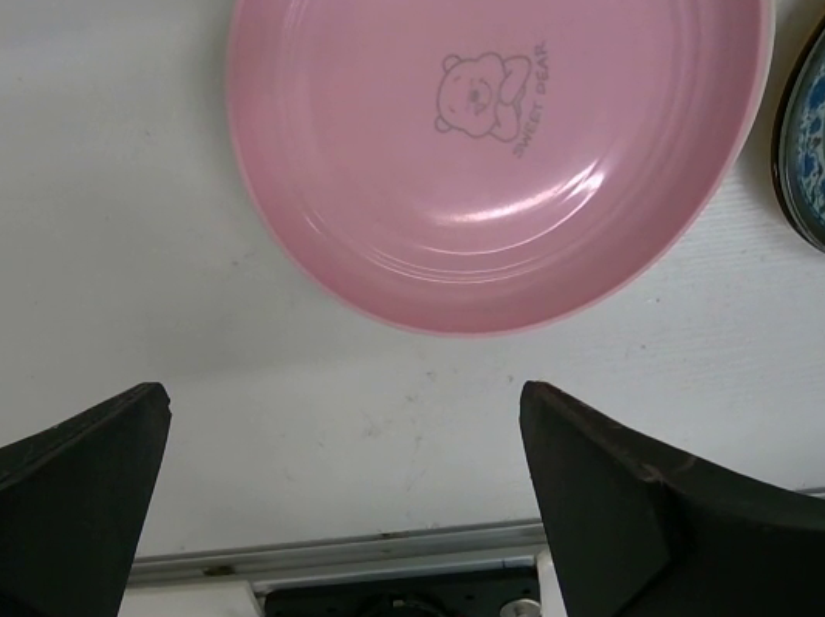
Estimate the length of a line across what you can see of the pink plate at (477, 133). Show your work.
Real size ≈ 19.8 cm
Edges: (234, 141), (742, 141)
Size in the image = 742 - 234 = 508 px
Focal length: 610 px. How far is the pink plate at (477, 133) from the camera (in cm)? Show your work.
Depth = focal length × real size / size in the image = 610 × 19.8 / 508 = 23.8 cm
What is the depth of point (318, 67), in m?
0.237
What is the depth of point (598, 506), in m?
0.099
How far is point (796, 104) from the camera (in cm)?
23.6
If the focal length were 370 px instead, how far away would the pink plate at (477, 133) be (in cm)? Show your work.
Depth = focal length × real size / size in the image = 370 × 19.8 / 508 = 14.4 cm
